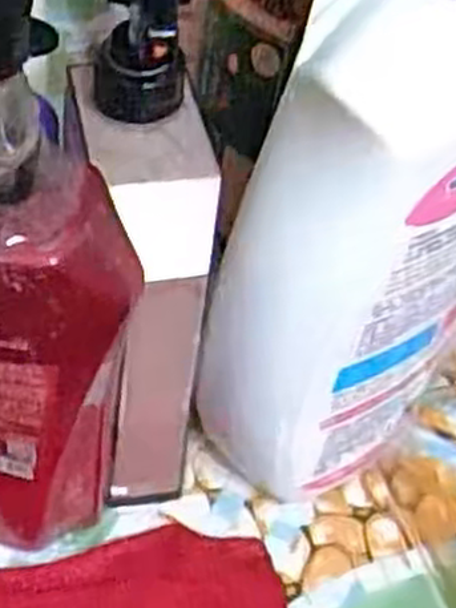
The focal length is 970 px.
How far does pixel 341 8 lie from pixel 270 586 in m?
0.253

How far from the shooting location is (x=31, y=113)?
0.829 ft

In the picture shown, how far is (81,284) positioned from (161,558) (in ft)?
0.656

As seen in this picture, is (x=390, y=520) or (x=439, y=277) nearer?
(x=439, y=277)

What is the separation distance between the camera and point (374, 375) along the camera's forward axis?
405mm

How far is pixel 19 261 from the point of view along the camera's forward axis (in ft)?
0.896

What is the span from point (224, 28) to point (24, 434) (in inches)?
9.10

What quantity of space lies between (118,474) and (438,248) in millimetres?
185

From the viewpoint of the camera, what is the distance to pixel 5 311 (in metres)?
0.292

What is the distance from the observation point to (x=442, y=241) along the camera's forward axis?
352mm

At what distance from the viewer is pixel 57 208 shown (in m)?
0.277

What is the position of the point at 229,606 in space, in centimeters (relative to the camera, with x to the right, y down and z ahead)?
(0.0, 13.2, 43.3)

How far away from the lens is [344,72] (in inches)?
12.22

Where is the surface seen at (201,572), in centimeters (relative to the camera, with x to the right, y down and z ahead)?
(-1.3, 12.0, 44.2)

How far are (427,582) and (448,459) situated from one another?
68 millimetres

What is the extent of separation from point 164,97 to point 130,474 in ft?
0.606

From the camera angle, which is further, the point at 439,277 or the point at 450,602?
the point at 450,602

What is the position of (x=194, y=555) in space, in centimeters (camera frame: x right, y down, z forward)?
(-1.6, 11.4, 44.8)

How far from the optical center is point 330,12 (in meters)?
0.331

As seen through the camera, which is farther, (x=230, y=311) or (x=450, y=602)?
(x=450, y=602)

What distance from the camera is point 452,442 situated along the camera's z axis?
20.21 inches
